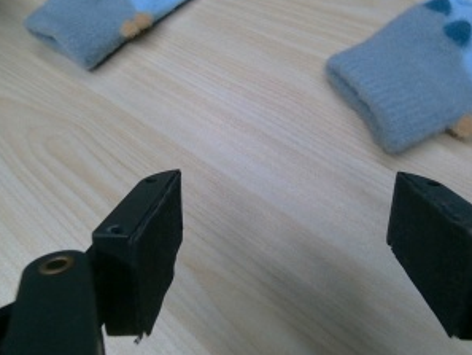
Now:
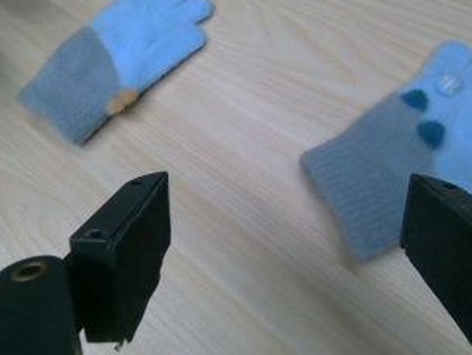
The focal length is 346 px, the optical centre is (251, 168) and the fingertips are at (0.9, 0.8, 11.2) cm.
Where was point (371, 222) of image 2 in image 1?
[407, 108]
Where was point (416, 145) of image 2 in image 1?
[443, 44]
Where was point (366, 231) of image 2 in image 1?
[402, 117]
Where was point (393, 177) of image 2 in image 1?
[423, 73]
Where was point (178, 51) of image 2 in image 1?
out of view
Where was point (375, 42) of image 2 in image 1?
out of view
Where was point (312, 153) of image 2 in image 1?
[339, 55]
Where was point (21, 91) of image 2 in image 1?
[29, 16]
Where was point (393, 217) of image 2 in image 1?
[429, 103]
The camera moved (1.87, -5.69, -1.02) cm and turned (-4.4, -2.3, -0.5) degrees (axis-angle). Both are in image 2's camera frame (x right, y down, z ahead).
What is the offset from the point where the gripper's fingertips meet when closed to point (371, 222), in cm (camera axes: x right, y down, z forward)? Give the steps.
In image 1: (407, 108)
Lens distortion: small
Without the rotation = (407, 108) rotated by (4.4, 2.3, 0.5) degrees = (427, 80)
Parallax in y = 80 - 222 = -142 px
Pixels from centre = 80 - 168 = -88 px
Depth = (focal length * move down - pixels from centre * move ahead) / parallax = (346 * (-5.69) - (-88) * (-1.02)) / (-142) = (-1968.74 - 89.76) / (-142) = -2058.5 / (-142) = 14.5 cm
Right of the camera = (x - centre x) * depth / focal length = (371 - 251) * 14.5 / 346 = 5.0 cm
Down from the camera = (y - centre y) * depth / focal length = (222 - 168) * 14.5 / 346 = 2.3 cm
Offset = (right, down, depth) - fingertips = (5.0, 2.3, 14.5) - (0.9, 0.8, 11.2) = (4.1, 1.5, 3.3) cm
Would closing now pinch that exact spot? no
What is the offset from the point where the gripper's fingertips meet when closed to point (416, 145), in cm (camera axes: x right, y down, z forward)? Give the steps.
In image 1: (443, 44)
Lens distortion: small
Without the rotation = (443, 44) rotated by (4.4, 2.3, 0.5) degrees = (469, 12)
Parallax in y = 12 - 145 = -133 px
Pixels from centre = 12 - 168 = -156 px
Depth = (focal length * move down - pixels from centre * move ahead) / parallax = (346 * (-5.69) - (-156) * (-1.02)) / (-133) = (-1968.74 - 159.12) / (-133) = -2127.86 / (-133) = 16.0 cm
Right of the camera = (x - centre x) * depth / focal length = (416 - 251) * 16.0 / 346 = 7.6 cm
Down from the camera = (y - centre y) * depth / focal length = (145 - 168) * 16.0 / 346 = -1.1 cm
Offset = (right, down, depth) - fingertips = (7.6, -1.1, 16.0) - (0.9, 0.8, 11.2) = (6.7, -1.9, 4.8) cm
Would closing now pinch that exact spot? no
